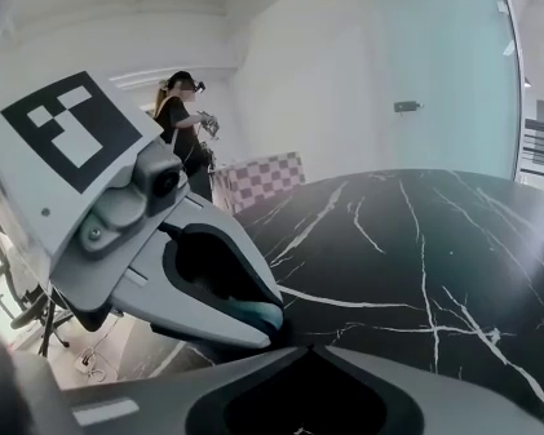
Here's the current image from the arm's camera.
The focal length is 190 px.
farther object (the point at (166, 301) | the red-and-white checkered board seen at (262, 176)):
The red-and-white checkered board seen at (262, 176)
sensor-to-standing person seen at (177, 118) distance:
131.6 cm
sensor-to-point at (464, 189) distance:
29.0 cm
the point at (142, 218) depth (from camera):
10.5 cm
